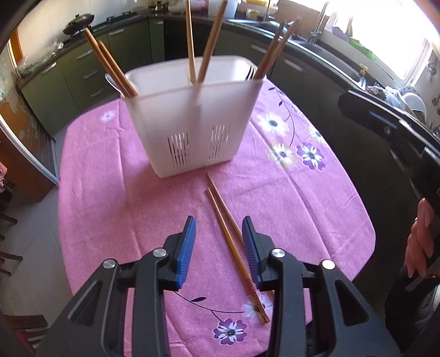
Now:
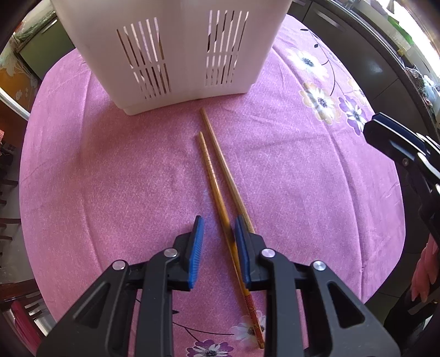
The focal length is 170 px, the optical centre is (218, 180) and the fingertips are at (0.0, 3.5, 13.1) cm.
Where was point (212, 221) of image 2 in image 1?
[221, 236]
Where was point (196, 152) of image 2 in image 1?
[207, 199]
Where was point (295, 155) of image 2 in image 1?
[265, 194]
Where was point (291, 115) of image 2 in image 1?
[260, 169]
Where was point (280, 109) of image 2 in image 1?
[254, 167]
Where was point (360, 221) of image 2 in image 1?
[319, 227]
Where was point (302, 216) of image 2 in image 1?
[273, 229]
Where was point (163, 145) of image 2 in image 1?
[187, 197]
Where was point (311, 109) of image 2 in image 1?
[274, 162]
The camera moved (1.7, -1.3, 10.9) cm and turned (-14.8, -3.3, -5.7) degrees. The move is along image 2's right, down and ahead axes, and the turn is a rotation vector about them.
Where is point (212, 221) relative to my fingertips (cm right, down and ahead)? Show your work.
Same point in image 1: (221, 236)
Lens distortion: too large to triangulate
Depth by eye ≈ 13.1 cm
Right of the camera ≈ -0.4 cm
Down from the camera ≈ 3.3 cm
From the fingertips = (right, down, depth) - fingertips = (-0.4, 3.3, 13.1) - (0.0, 3.5, 13.1) = (-0.4, -0.2, 0.0) cm
Would the fingertips close on that exact spot? yes
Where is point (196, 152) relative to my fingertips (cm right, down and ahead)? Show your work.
Same point in image 1: (207, 199)
Lens distortion: small
Without the rotation = (207, 199) rotated by (14.8, 3.3, 5.7) degrees = (217, 154)
Parallax in x = 217 - 196 = 21 px
Pixels from centre = 217 - 218 = -1 px
Depth = (focal length · move right - pixels from centre · move ahead) / parallax = (170 · 1.7 - (-1) · 10.9) / 21 = (289 - (-10.9)) / 21 = 299.9 / 21 = 14.3 cm
Right of the camera = (x - centre x) · depth / focal length = (196 - 218) · 14.3 / 170 = -1.9 cm
Down from the camera = (y - centre y) · depth / focal length = (152 - 180) · 14.3 / 170 = -2.4 cm
From the fingertips = (right, down, depth) - fingertips = (-1.9, -2.4, 14.3) - (0.0, 3.5, 13.1) = (-1.9, -5.9, 1.2) cm
Would the fingertips close on that exact spot? no
